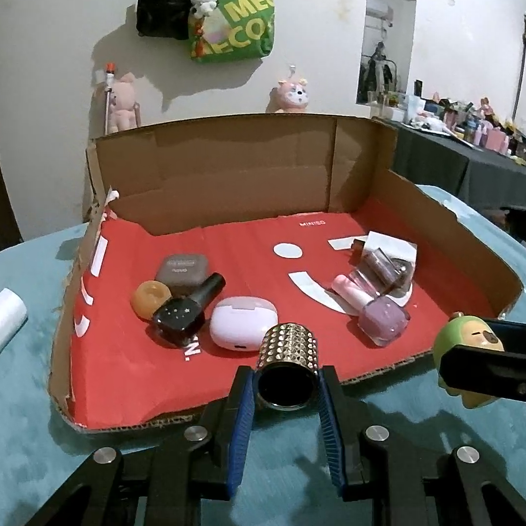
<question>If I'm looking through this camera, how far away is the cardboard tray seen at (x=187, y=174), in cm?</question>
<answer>31.5 centimeters</answer>
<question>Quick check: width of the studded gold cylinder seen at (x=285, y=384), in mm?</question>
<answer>24 millimeters</answer>
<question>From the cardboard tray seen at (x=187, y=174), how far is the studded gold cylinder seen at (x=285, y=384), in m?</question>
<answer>0.284 meters</answer>
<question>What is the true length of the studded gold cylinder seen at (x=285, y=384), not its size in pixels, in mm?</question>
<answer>37 millimeters</answer>
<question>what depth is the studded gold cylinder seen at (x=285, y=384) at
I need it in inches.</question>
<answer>4.9 inches</answer>
